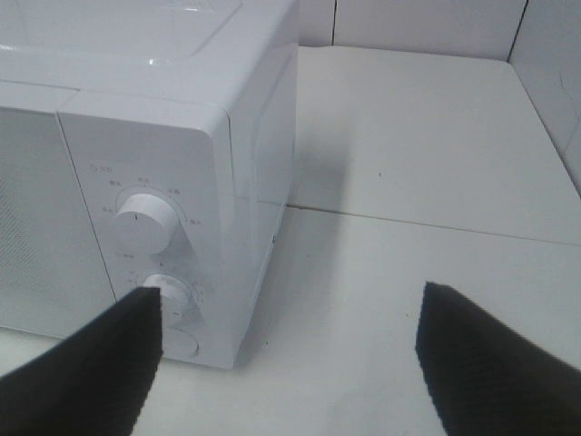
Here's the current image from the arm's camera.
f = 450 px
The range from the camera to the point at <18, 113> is twenty-seven centimetres.
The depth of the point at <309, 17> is one hundred one centimetres.
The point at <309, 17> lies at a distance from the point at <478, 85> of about thirty-nine centimetres.
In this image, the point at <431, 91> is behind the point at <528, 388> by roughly eighty centimetres.
